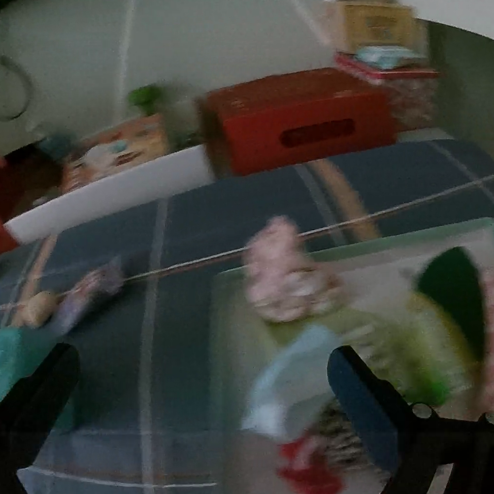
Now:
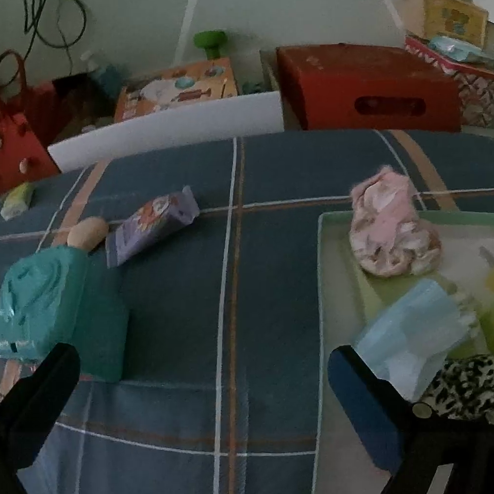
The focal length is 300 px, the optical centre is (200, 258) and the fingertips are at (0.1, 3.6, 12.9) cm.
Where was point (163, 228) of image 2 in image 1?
[97, 298]
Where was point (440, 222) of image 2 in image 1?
[349, 255]
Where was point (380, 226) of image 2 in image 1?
[270, 279]
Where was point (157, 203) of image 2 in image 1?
[92, 276]
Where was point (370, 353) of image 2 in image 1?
[255, 399]
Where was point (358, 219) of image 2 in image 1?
[251, 274]
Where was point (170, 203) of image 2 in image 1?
[100, 276]
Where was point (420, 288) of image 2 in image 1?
[305, 336]
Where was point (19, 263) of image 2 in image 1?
out of view
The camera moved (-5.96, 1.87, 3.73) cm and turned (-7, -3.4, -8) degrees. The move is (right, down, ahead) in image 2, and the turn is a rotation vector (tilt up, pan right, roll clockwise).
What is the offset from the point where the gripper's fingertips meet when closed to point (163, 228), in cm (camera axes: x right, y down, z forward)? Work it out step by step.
Match in image 1: (97, 298)
Lens distortion: too large to triangulate
Depth ≈ 26.8 cm
Right of the camera = (x − centre x) × depth / focal length = (163 − 200) × 26.8 / 300 = -3.3 cm
Down from the camera = (y − centre y) × depth / focal length = (228 − 258) × 26.8 / 300 = -2.7 cm
From the fingertips = (right, down, depth) − fingertips = (-3.3, -2.7, 26.8) − (0.1, 3.6, 12.9) = (-3.4, -6.3, 13.9) cm
Between the fingers? no
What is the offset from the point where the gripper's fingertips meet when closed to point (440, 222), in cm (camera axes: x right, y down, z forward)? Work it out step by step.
Match in image 1: (349, 255)
Lens distortion: too large to triangulate
Depth ≈ 19.3 cm
Right of the camera ≈ 20.5 cm
Down from the camera ≈ -3.1 cm
From the fingertips = (right, down, depth) − fingertips = (20.5, -3.1, 19.3) − (0.1, 3.6, 12.9) = (20.4, -6.7, 6.4) cm
Between the fingers? no
